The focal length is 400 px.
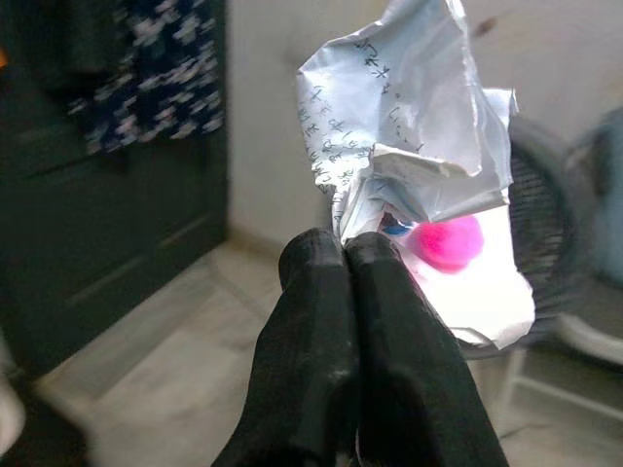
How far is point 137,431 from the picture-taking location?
0.85m

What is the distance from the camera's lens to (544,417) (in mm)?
953

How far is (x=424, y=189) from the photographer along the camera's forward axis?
0.357ft

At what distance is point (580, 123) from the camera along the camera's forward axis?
3.024 feet

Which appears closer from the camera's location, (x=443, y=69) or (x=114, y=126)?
(x=443, y=69)

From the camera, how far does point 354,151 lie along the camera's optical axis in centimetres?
12.6

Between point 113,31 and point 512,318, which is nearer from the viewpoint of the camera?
point 512,318

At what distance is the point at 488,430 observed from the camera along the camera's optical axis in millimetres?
59

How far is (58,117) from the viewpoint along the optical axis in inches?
32.82

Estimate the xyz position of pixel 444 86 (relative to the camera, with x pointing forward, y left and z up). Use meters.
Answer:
(0.110, -0.038, 0.041)

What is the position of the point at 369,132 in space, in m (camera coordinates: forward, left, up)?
(0.127, -0.019, 0.032)

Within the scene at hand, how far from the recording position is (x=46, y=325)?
2.967 ft

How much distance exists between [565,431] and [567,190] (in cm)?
86.3

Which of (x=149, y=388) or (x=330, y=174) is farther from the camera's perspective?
(x=149, y=388)

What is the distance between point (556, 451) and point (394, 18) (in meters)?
1.08

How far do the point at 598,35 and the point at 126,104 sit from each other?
105.1 cm

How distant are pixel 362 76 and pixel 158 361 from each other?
40.47 inches

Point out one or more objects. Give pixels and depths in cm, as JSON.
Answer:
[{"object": "wrapper", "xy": [419, 185], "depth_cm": 10.9}]
